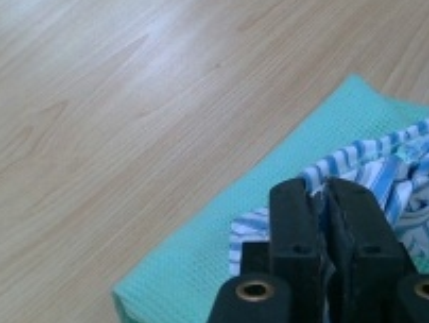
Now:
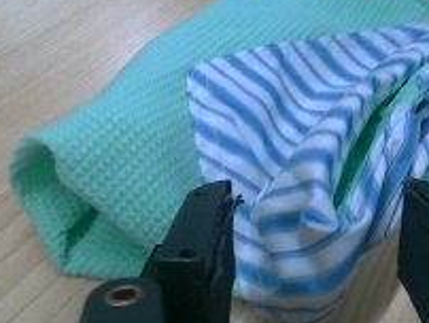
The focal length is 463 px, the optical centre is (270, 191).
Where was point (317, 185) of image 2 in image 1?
moved
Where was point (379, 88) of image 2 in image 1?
moved
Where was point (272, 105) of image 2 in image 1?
hidden
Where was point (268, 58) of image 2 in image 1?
moved
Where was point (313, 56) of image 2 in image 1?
moved
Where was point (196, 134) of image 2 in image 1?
moved
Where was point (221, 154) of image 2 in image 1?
hidden
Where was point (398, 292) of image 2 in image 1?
out of view
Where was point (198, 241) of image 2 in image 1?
on the gripper
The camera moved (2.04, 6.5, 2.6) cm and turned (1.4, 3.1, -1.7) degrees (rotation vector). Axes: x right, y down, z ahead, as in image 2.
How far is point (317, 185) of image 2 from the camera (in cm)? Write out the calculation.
In image 1: it moved, so can't triangulate
Depth by eye ≈ 10.4 cm
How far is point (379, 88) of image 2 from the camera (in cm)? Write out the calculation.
In image 1: it moved, so can't triangulate
Depth by eye ≈ 14.5 cm
